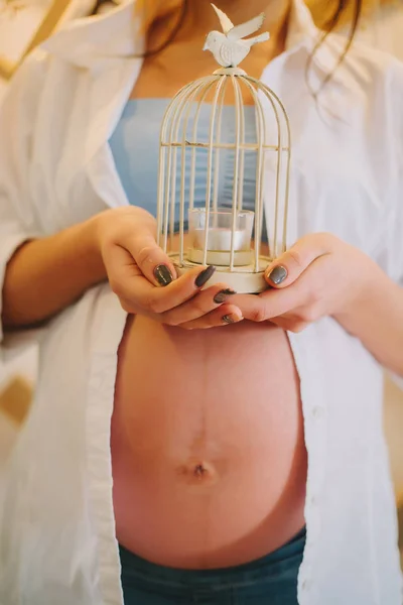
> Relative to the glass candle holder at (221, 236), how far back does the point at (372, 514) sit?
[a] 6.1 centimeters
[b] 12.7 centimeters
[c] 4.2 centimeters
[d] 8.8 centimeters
b
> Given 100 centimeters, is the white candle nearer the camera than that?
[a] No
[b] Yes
b
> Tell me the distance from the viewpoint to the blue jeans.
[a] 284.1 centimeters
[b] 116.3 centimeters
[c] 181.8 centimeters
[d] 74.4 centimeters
d
